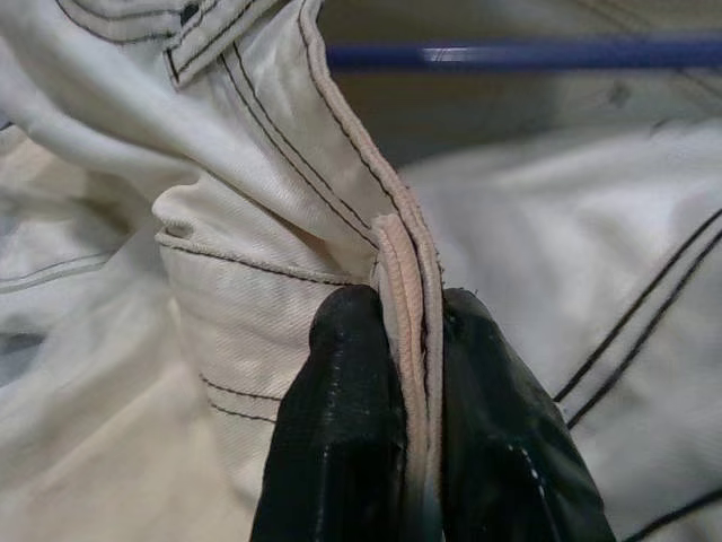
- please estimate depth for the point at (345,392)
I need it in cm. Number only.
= 6
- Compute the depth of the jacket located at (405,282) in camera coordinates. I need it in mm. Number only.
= 71
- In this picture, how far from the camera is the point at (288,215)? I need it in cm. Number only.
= 11
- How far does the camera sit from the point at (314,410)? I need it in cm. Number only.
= 6
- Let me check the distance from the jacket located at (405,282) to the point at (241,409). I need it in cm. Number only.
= 6
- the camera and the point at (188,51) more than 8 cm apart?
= yes
